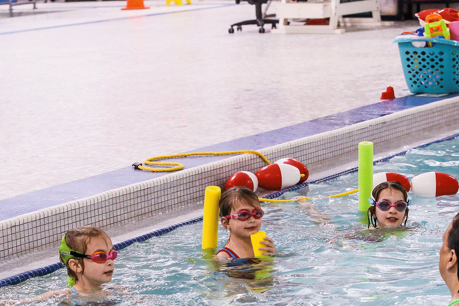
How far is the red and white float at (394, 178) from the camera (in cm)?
585.9
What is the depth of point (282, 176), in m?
6.113
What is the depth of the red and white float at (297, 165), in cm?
626.6
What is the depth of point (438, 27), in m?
8.430
